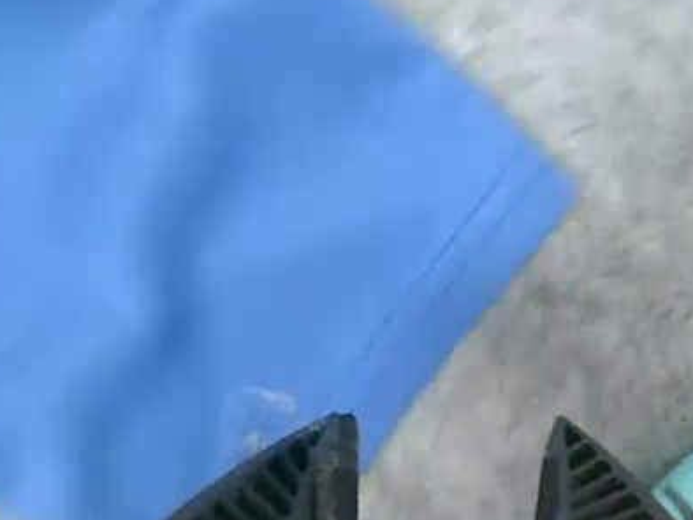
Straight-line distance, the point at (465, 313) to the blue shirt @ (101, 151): 10.1 cm.
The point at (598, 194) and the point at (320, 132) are 8.0 cm apart.
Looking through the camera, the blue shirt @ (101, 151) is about 19.5 cm away.
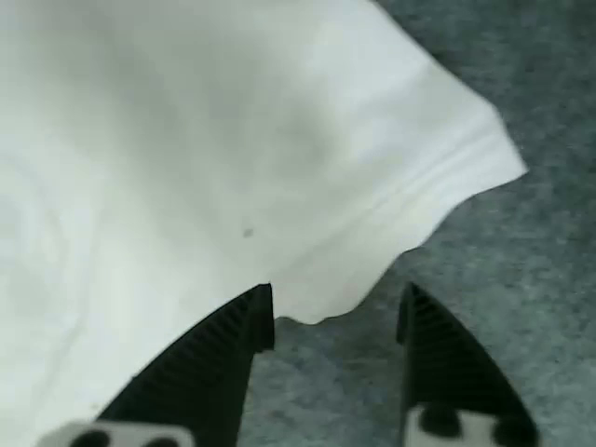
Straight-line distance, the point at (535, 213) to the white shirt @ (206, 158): 14.6 cm.
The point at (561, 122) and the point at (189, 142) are 15.3 cm apart.
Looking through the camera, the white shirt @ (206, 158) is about 18.1 cm away.
